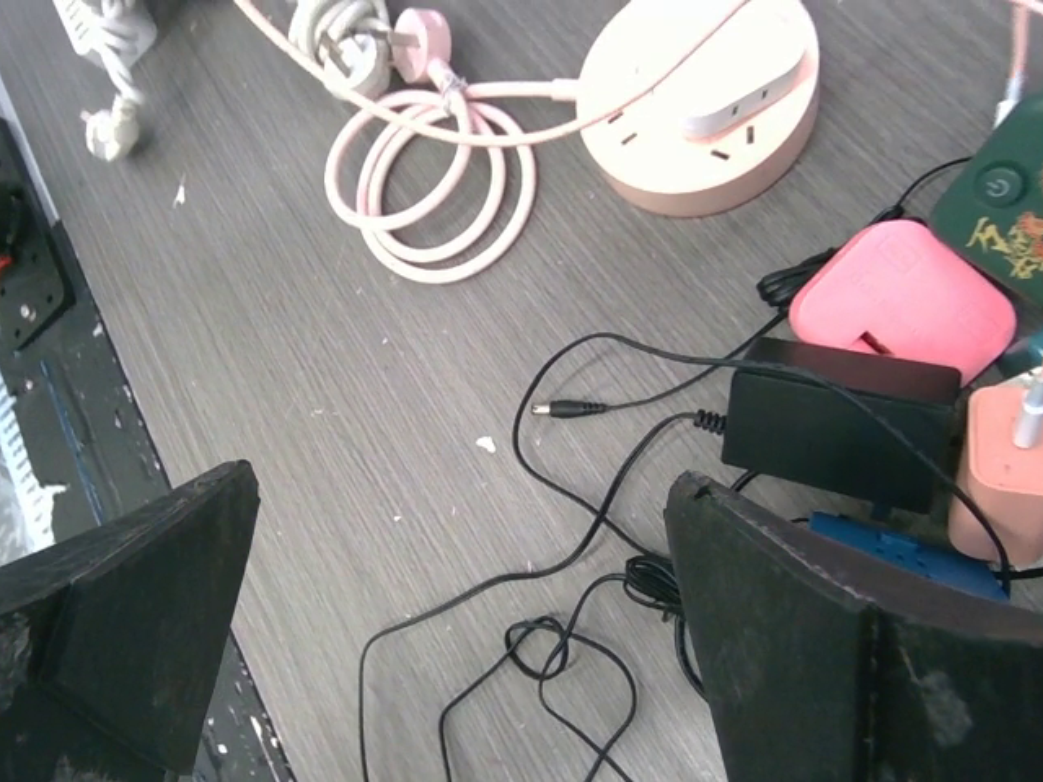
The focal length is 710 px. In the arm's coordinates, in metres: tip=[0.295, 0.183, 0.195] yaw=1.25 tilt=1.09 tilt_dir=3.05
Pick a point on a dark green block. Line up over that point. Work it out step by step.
Dark green block: pixel (1016, 212)
Spot straight below the gripper: (625, 503)
Offset right in the image ~ 0.140 m
Offset up in the image ~ 0.089 m
Image right, in the arm's axes = (cos(yaw), sin(yaw)) = (cos(1.25), sin(1.25)) = (0.315, 0.949)
Image up, in the arm's axes = (-sin(yaw), cos(yaw)) = (-0.949, 0.315)
Move = offset right * image right + offset up * image up = 0.140 * (0.315, 0.949) + 0.089 * (-0.949, 0.315) = (-0.040, 0.161) m
Goal = tip + move = (0.295, 0.183) + (-0.040, 0.161) = (0.255, 0.344) m
Distance to move = sqrt((-0.040)**2 + 0.161**2) = 0.166 m
Lined up before moving (within 0.02 m)? 0.166 >= 0.02, so no
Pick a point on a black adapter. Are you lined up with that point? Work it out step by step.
Black adapter: pixel (804, 439)
Spot straight below the gripper: (625, 503)
Offset right in the image ~ 0.073 m
Offset up in the image ~ 0.021 m
Image right, in the arm's axes = (cos(yaw), sin(yaw)) = (cos(1.25), sin(1.25)) = (0.315, 0.949)
Image up, in the arm's axes = (-sin(yaw), cos(yaw)) = (-0.949, 0.315)
Move = offset right * image right + offset up * image up = 0.073 * (0.315, 0.949) + 0.021 * (-0.949, 0.315) = (0.003, 0.076) m
Goal = tip + move = (0.295, 0.183) + (0.003, 0.076) = (0.298, 0.259) m
Distance to move = sqrt(0.003**2 + 0.076**2) = 0.076 m
Lined up (within 0.02 m)? 0.076 >= 0.02, so no
